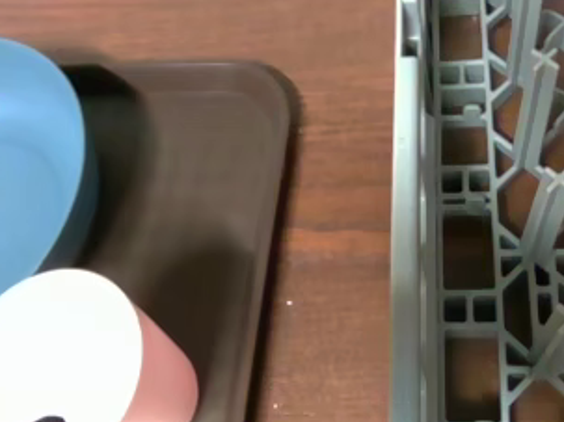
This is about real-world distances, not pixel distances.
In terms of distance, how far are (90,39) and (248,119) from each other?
0.143 m

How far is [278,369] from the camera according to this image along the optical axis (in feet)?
0.981

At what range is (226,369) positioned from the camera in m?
0.304

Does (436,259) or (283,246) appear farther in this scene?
(283,246)

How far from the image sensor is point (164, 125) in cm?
38.3

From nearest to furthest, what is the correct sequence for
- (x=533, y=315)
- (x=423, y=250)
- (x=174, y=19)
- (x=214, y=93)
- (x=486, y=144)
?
(x=423, y=250), (x=533, y=315), (x=486, y=144), (x=214, y=93), (x=174, y=19)

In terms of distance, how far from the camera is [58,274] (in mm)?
248

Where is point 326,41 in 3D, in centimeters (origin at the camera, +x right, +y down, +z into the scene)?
(2.9, -10.5, 38.3)

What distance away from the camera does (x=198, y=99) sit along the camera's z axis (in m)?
0.384

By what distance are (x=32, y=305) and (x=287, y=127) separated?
0.549ft

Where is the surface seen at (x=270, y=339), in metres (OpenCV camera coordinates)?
(-0.005, 0.065, 0.307)

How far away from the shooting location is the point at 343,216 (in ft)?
1.071

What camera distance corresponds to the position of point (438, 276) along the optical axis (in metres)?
0.269

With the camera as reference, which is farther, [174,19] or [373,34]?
[174,19]

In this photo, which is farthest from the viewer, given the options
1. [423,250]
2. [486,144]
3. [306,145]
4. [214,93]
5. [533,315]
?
[214,93]

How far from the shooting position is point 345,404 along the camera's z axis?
28.2 centimetres

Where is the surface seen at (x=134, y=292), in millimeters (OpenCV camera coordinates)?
(-78, 45, 337)

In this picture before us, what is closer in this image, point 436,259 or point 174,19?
point 436,259

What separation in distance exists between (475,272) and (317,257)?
8.3cm

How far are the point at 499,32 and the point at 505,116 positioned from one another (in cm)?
5.9

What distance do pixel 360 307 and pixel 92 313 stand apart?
0.128 meters

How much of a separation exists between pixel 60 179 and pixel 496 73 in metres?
0.259

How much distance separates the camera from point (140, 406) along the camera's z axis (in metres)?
0.231
